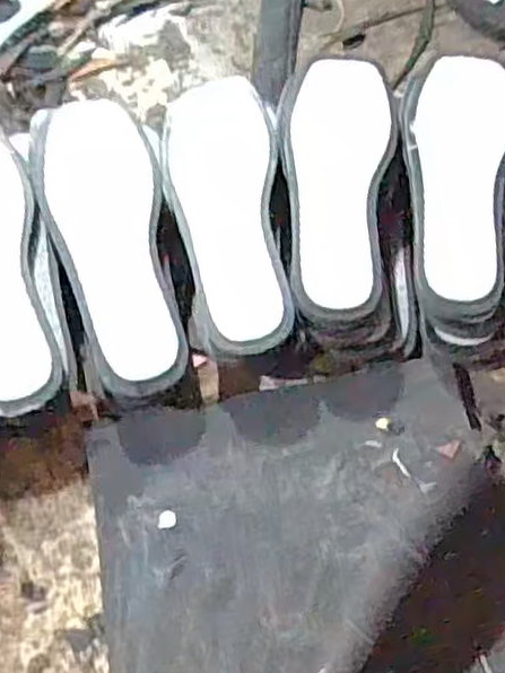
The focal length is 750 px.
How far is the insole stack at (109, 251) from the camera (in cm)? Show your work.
Edge pixels: (71, 102), (167, 390)
Real size ~ 24.4 cm
Apparent size = sqrt((167 - 71)**2 + (390 - 102)**2) = 304 px
Distance = focal length * real size / apparent size = 750 * 24.4 / 304 = 60.2 cm
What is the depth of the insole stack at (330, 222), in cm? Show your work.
Edge pixels: (336, 56), (336, 352)
Real size ~ 24.8 cm
Apparent size = 352 - 56 = 296 px
Distance = focal length * real size / apparent size = 750 * 24.8 / 296 = 62.8 cm
